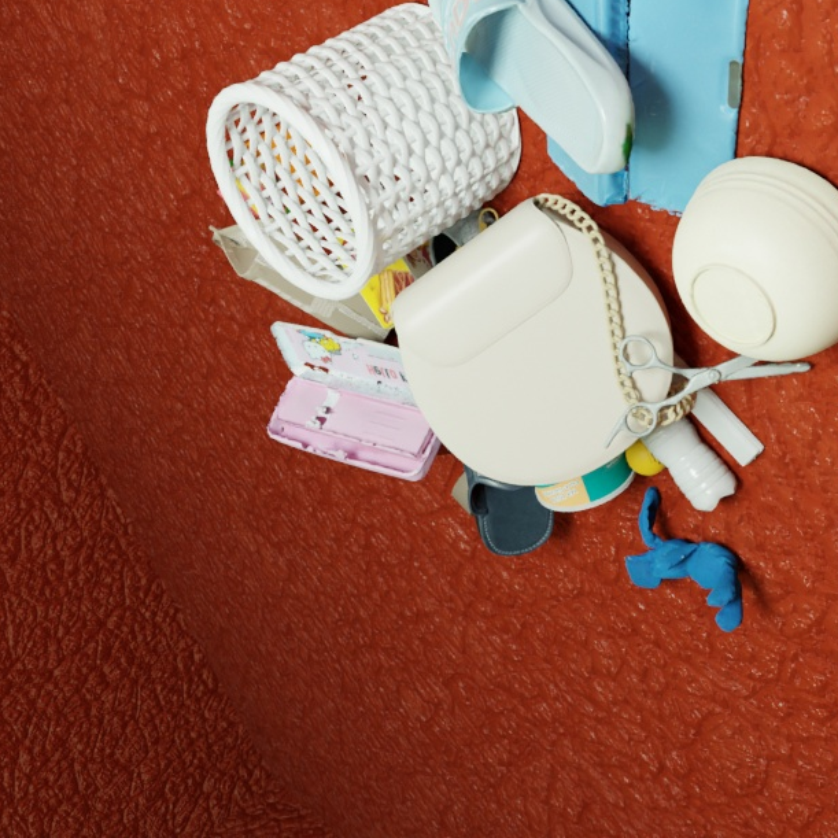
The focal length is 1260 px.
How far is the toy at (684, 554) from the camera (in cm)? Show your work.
Endpoints: (638, 525), (742, 613)
True size ≈ 12.7 cm
Size in pixels = sqrt((742 - 638)^2 + (613 - 525)^2) = 136 px
Distance from the camera = focal length * true size / size in pixels = 1260 * 12.7 / 136 = 117.7 cm
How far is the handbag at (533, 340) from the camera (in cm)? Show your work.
Endpoints: (434, 429), (645, 272)
True size ≈ 21.3 cm
Size in pixels = sqrt((645 - 434)^2 + (429 - 272)^2) = 263 px
Distance from the camera = focal length * true size / size in pixels = 1260 * 21.3 / 263 = 102.0 cm
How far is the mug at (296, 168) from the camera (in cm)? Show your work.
Endpoints: (255, 130), (350, 211)
True size ≈ 12.4 cm
Size in pixels = sqrt((350 - 255)^2 + (211 - 130)^2) = 125 px
Distance from the camera = focal length * true size / size in pixels = 1260 * 12.4 / 125 = 125.0 cm
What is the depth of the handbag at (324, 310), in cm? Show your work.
Endpoints: (211, 236), (388, 336)
True size ≈ 20.8 cm
Size in pixels = sqrt((388 - 211)^2 + (336 - 236)^2) = 203 px
Distance from the camera = focal length * true size / size in pixels = 1260 * 20.8 / 203 = 129.1 cm
